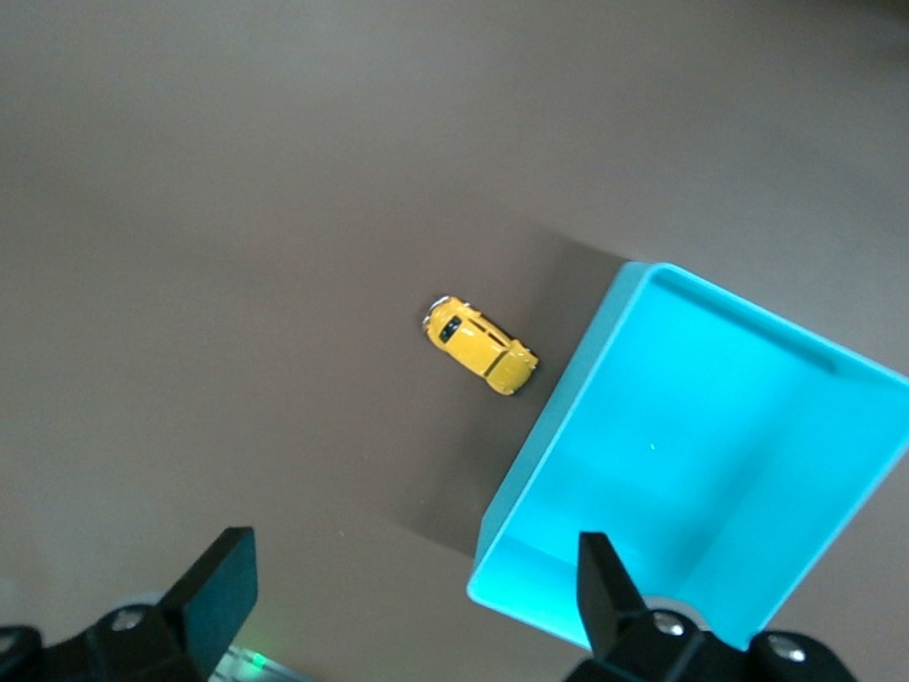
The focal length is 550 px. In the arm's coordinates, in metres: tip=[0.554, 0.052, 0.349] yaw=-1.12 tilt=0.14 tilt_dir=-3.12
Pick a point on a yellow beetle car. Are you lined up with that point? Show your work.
Yellow beetle car: at (456, 327)
Going straight down, the gripper lands at: (463, 323)
Error right in the picture ≈ -0.006 m
Error up in the picture ≈ -0.003 m
Picture right, in the arm's axes = (cos(yaw), sin(yaw)) = (cos(-1.12), sin(-1.12)) = (0.436, -0.900)
Picture up, in the arm's axes = (-sin(yaw), cos(yaw)) = (0.900, 0.436)
Move = error right × picture right + error up × picture up = -0.006 × (0.436, -0.900) + (-0.003) × (0.900, 0.436) = (-0.005, 0.004) m
Target = tip + move = (0.554, 0.052) + (-0.005, 0.004) = (0.549, 0.056) m
Length of the move = √((-0.005)² + 0.004²) = 0.006 m
Lined up (within 0.02 m)? 0.006 < 0.02, so yes
